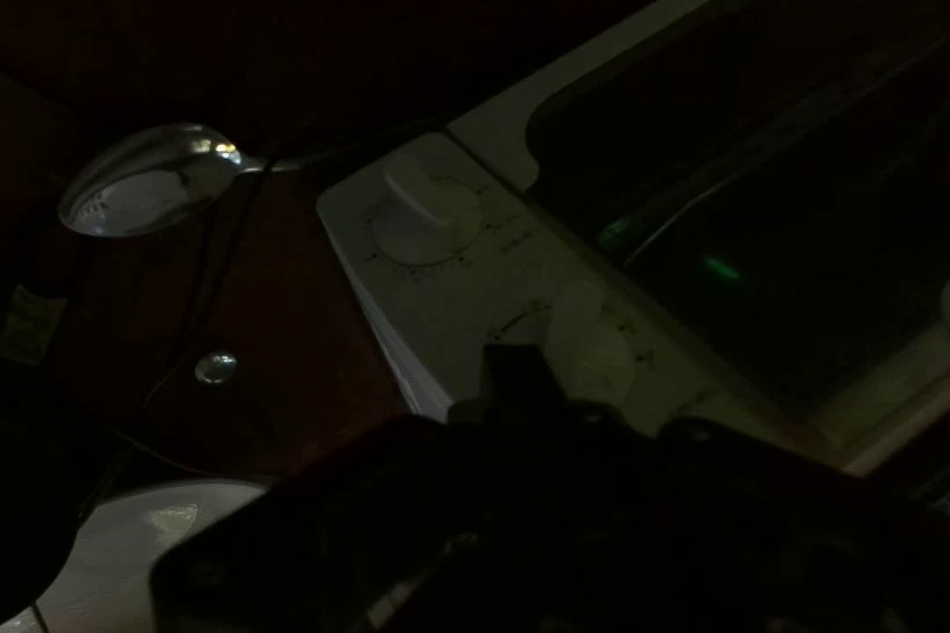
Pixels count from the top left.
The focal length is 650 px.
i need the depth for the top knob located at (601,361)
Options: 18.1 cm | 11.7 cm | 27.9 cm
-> 18.1 cm
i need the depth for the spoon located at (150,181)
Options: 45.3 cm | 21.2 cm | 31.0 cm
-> 21.2 cm
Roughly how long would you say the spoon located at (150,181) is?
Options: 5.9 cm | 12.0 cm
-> 5.9 cm
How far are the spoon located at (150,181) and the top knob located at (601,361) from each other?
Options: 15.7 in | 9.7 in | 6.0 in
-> 6.0 in
